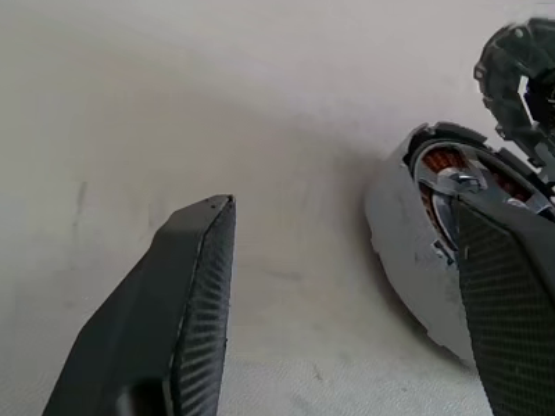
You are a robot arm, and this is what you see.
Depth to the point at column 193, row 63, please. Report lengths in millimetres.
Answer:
The camera is 198 mm from the point at column 193, row 63.
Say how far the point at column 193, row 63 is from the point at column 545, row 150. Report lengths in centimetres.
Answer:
Around 13.2 cm.
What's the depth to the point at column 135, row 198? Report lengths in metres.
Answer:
Depth: 0.152 m.
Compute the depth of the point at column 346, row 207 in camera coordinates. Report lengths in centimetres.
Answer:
Close to 19.2 cm.
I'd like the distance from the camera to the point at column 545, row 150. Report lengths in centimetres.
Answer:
The camera is 19.5 cm from the point at column 545, row 150.
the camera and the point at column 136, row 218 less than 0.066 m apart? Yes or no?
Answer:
no
